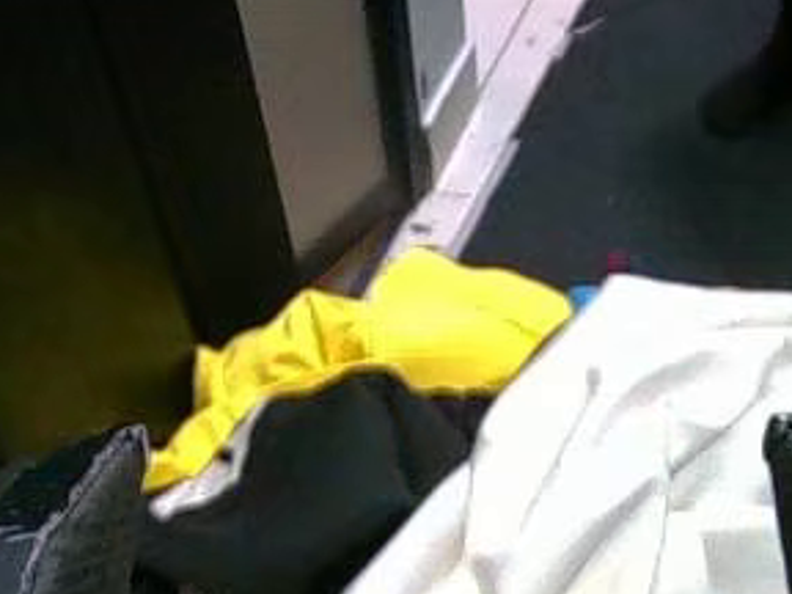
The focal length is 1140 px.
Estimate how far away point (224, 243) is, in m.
0.505
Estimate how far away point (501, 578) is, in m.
0.273
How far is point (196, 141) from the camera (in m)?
0.471
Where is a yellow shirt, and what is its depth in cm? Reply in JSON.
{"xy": [444, 325], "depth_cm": 41.0}
